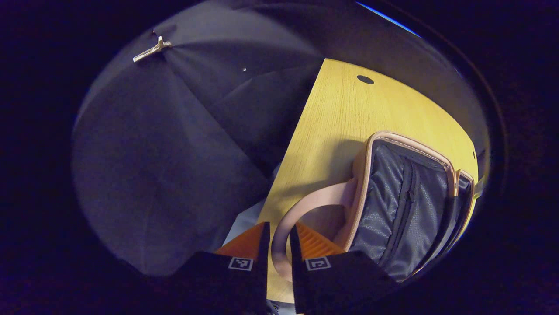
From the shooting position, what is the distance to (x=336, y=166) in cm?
21.4

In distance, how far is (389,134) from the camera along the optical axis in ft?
0.46

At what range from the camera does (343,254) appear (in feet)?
0.21

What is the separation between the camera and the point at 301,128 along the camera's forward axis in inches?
10.06

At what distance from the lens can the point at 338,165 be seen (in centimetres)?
21.5

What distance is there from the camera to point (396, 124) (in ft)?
0.76

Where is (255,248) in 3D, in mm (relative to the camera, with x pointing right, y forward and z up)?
(-18, 83, -75)

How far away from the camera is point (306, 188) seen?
0.21 m

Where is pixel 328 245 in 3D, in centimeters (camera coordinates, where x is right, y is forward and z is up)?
(3.9, 8.5, -7.6)

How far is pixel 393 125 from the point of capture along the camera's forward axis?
232mm

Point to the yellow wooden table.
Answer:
(349, 113)

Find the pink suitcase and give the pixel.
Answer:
[393, 205]
